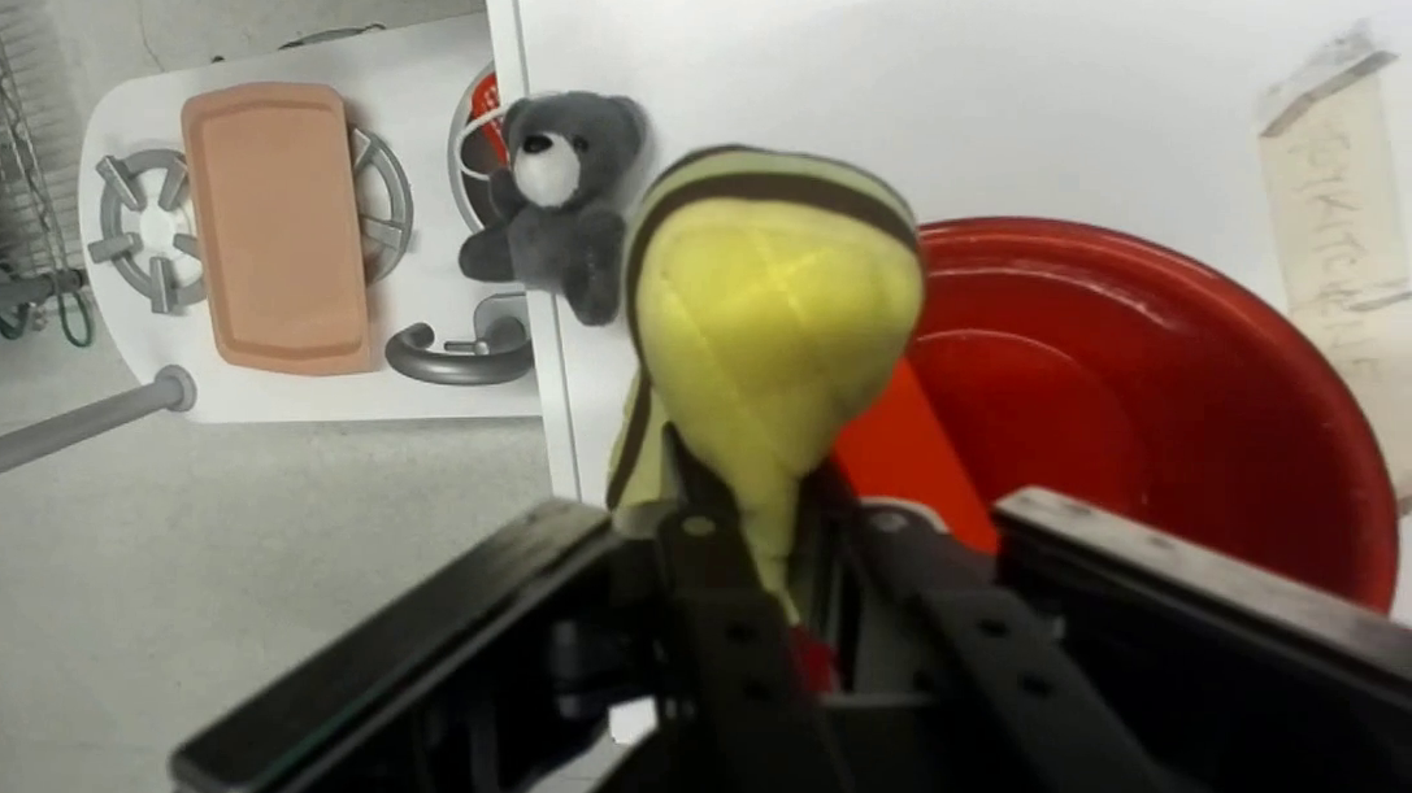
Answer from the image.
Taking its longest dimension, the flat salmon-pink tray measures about 22 cm.
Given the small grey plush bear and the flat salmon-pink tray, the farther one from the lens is the flat salmon-pink tray.
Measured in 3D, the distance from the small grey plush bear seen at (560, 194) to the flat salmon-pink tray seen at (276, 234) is 54 cm.
